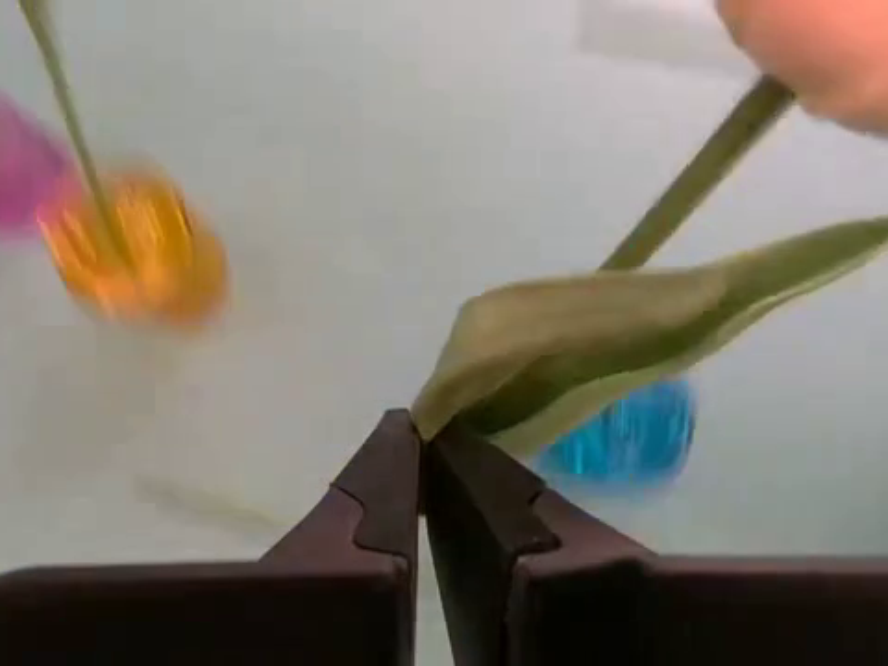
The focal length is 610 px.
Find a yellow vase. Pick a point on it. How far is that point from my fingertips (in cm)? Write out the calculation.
Where the fingertips would meet: at (434, 436), depth ≈ 10.9 cm
Yellow vase: at (150, 278), depth ≈ 29.0 cm
Ahead = object depth - fingertip depth = 29.0 - 10.9 = 18.1 cm
Right of the fingertips ≈ -11.9 cm
Down from the fingertips ≈ -4.5 cm
Total distance = sqrt(ahead^2 + right^2 + down^2) = sqrt(18.1^2 + (-11.9)^2 + (-4.5)^2) = 22.1 cm
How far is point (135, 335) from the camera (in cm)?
36.6
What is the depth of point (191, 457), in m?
0.352
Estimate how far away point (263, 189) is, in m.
0.374
